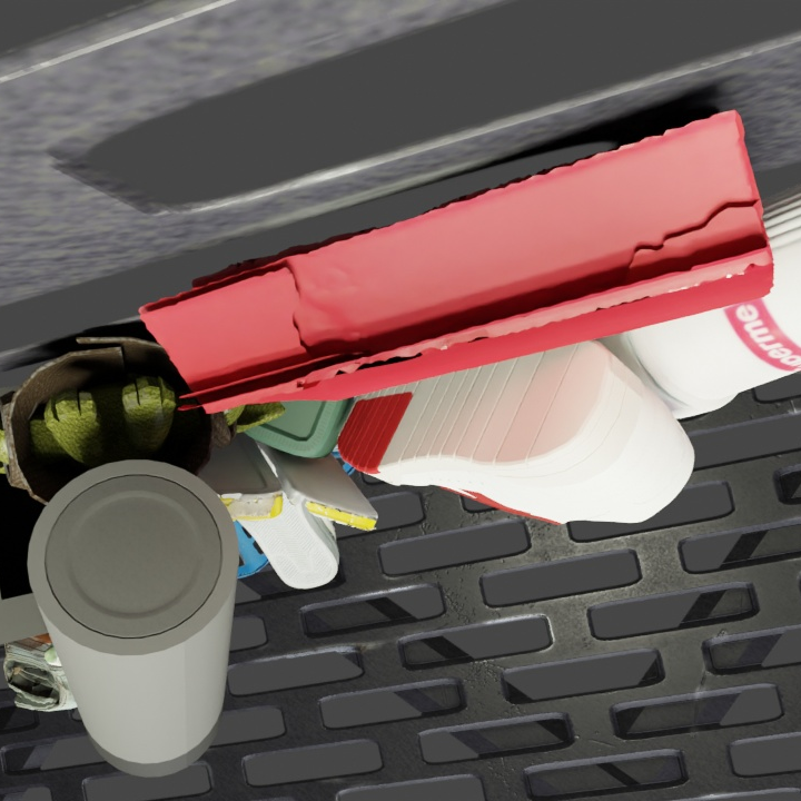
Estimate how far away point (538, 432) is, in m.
0.52
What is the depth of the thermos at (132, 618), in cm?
50.2
